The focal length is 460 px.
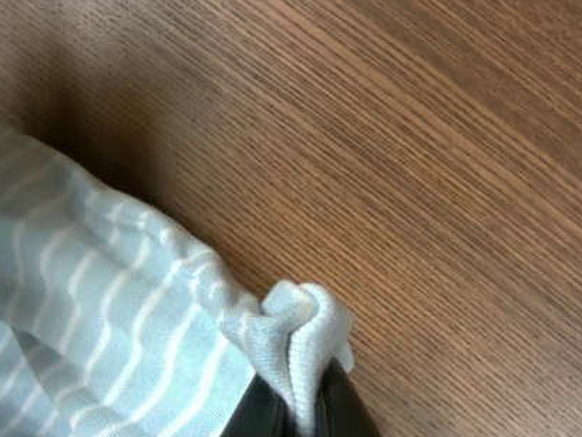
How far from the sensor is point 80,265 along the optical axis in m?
0.16

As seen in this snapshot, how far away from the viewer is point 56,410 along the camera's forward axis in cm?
16.3

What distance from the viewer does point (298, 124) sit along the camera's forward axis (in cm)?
15.9

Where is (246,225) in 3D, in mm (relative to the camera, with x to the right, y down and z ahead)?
(-15, 2, 161)

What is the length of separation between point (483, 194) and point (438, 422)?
0.08 m

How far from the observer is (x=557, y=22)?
0.497 feet

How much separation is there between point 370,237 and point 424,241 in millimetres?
18

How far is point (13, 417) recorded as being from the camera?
0.17 metres

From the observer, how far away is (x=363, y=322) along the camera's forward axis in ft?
0.52

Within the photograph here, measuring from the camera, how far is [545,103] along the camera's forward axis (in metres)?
0.15

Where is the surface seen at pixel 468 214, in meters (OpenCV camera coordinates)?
(0.061, -0.001, 0.155)

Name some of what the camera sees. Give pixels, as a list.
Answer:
- bunched white cuff (295,326)

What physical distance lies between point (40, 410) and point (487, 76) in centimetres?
19.3

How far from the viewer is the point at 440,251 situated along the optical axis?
0.511ft
